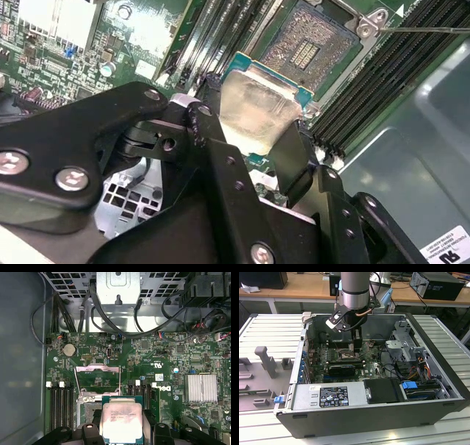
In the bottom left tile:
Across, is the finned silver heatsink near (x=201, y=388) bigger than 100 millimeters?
no
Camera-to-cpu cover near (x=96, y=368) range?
Close to 227 millimeters.
